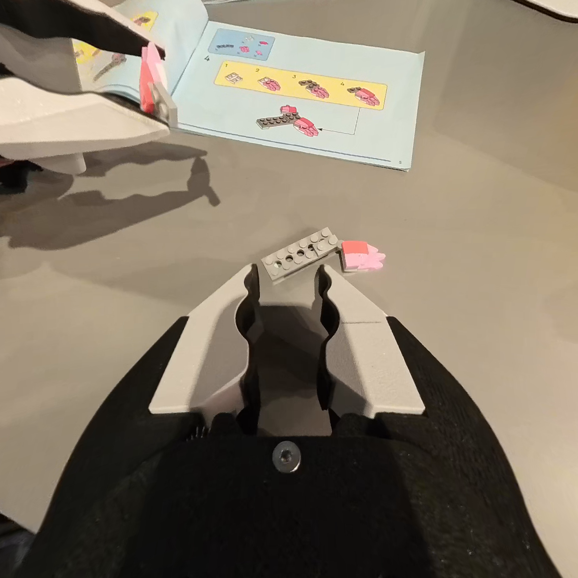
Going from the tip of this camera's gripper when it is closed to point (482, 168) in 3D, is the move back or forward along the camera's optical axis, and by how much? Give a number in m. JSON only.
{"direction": "forward", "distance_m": 0.022}

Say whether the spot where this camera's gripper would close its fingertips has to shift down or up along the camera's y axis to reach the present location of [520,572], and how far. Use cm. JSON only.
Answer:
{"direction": "down", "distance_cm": 5.8}

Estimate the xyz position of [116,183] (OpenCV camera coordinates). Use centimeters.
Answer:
(-12.7, -7.8, 17.8)

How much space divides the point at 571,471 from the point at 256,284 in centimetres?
18.5

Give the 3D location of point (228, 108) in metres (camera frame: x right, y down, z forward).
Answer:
(-0.048, -0.145, 0.195)

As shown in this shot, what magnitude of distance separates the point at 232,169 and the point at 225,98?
7.1cm

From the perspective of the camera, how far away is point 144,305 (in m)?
0.151

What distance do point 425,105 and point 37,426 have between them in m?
0.337

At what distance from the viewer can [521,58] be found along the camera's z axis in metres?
0.206

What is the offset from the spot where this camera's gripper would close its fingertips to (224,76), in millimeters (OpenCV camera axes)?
(-54, -167, 52)

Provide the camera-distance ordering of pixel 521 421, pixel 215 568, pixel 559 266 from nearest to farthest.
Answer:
pixel 215 568 < pixel 521 421 < pixel 559 266

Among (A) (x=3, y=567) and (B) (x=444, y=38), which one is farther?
(B) (x=444, y=38)

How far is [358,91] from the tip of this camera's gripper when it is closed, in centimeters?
16.6

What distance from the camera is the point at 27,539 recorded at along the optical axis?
19.1 cm

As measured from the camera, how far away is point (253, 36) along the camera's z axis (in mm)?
219

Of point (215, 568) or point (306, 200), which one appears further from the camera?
point (306, 200)

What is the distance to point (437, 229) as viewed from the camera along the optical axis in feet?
0.531

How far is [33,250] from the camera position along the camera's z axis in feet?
0.537

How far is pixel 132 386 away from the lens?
6.9 cm

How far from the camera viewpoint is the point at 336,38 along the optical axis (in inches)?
8.57

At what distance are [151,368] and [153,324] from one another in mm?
84

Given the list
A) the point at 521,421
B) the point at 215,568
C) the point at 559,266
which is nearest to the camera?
the point at 215,568

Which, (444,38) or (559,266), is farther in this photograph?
(444,38)

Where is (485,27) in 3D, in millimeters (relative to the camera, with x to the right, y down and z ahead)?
(177, -236, 219)

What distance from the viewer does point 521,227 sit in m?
0.161

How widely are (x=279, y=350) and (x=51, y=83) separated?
0.622ft

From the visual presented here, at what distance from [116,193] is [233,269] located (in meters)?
0.107
